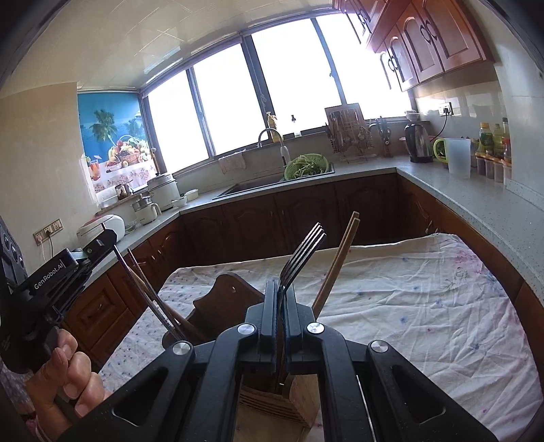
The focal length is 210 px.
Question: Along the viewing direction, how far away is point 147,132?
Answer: Estimated at 185.1 centimeters.

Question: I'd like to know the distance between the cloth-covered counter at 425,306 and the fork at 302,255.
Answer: About 29.1 centimeters, straight-line.

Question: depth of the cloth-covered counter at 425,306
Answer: That's 26.4 centimeters.

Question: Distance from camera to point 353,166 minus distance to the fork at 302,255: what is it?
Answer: Approximately 105.8 centimeters.

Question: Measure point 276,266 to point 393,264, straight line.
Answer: I get 26.3 centimeters.

